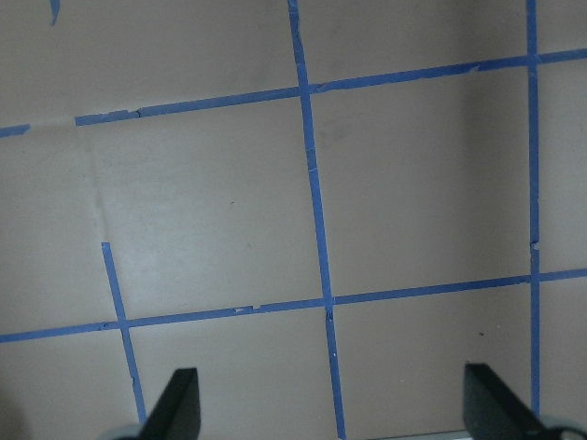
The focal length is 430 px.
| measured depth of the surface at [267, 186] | 48.3 centimeters. |
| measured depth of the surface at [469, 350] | 51.9 centimeters. |
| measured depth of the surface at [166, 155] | 47.8 centimeters. |
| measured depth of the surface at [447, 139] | 46.6 centimeters. |
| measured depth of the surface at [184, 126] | 47.1 centimeters. |
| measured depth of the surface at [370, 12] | 44.1 centimeters. |
